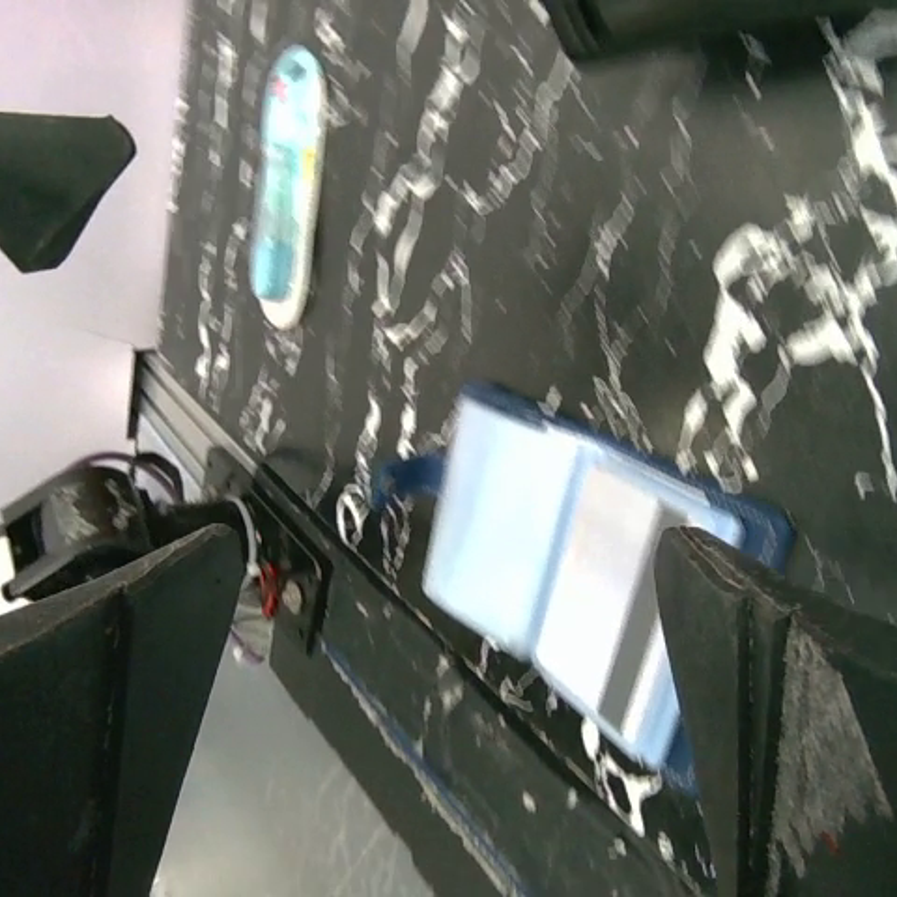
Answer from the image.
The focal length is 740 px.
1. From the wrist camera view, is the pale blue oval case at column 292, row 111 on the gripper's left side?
yes
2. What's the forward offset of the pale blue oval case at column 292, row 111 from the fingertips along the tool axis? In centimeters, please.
38 cm more.
